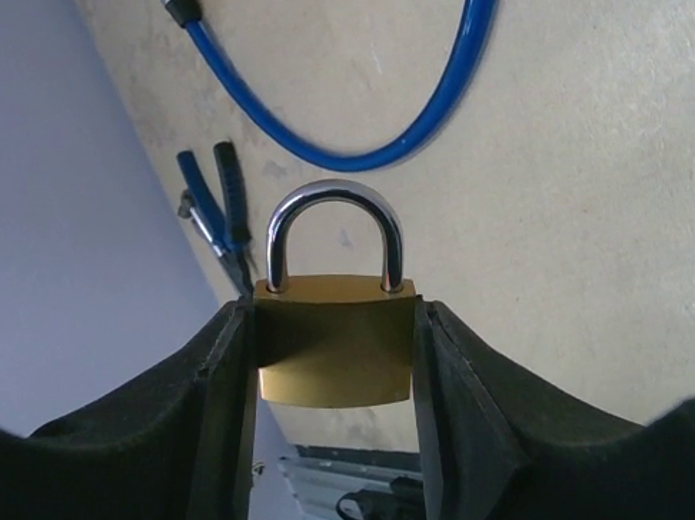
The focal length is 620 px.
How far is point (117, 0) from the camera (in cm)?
67.1
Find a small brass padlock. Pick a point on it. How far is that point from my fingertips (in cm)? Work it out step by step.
Where the fingertips would meet: at (339, 312), depth: about 14.8 cm
Small brass padlock: at (333, 319), depth: about 14.2 cm
Ahead = object depth - fingertip depth = 14.2 - 14.8 = -0.6 cm
Right of the fingertips: about -0.1 cm
Down from the fingertips: about 0.1 cm
Straight-line distance = sqrt(ahead^2 + right^2 + down^2) = sqrt((-0.6)^2 + (-0.1)^2 + 0.1^2) = 0.6 cm
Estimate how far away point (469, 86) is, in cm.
32.1
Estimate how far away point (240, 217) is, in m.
0.590
